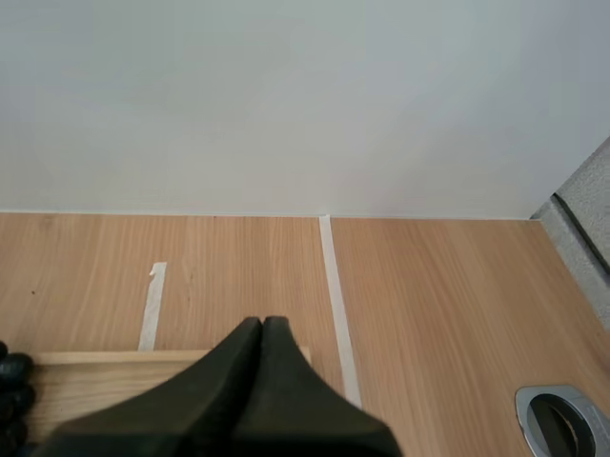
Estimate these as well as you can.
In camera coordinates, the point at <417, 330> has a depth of 33.9cm.
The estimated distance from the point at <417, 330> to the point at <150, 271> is 25.3cm.
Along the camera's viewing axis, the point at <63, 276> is 32.6cm out.
